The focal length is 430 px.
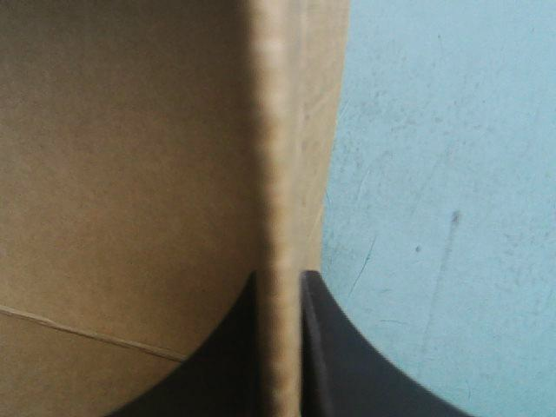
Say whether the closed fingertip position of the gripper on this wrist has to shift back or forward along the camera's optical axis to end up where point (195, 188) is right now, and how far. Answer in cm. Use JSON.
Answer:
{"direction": "forward", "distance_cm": 3.7}

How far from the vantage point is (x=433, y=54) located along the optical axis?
33.7cm

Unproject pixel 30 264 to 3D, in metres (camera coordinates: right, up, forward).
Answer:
(-0.100, -0.031, 0.176)

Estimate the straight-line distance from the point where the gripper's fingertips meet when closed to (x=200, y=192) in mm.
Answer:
57

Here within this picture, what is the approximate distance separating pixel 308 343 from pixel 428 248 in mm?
251

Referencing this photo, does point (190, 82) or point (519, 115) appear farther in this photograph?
point (519, 115)

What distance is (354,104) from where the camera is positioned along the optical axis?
0.33 m

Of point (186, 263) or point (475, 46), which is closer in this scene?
point (186, 263)

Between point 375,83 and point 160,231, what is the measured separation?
0.23m

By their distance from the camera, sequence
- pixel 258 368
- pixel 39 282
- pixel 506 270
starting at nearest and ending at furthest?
pixel 258 368, pixel 39 282, pixel 506 270

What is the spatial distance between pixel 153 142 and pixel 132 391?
0.11m

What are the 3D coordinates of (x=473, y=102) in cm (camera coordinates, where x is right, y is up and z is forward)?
(14.9, 6.6, 33.0)

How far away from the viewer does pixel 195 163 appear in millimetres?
156

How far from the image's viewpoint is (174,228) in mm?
165

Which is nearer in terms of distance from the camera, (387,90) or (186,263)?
(186,263)

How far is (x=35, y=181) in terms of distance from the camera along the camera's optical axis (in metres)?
0.16

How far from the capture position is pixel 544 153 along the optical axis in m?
0.32

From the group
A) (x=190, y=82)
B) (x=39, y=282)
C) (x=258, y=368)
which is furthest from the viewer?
(x=39, y=282)

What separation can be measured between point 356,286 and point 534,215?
0.14 metres

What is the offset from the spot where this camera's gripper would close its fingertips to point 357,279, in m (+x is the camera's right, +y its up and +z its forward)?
(0.056, -0.033, 0.185)

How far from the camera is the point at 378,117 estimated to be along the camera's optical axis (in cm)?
32.8

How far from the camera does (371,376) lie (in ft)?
0.23

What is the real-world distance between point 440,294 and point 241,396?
274 mm

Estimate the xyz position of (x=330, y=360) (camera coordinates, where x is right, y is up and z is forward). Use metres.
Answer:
(0.009, -0.030, 0.076)

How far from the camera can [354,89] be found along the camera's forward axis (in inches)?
13.05

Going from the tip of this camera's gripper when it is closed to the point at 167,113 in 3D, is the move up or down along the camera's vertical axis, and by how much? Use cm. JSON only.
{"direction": "up", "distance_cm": 5.9}

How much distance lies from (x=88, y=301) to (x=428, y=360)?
0.23 meters
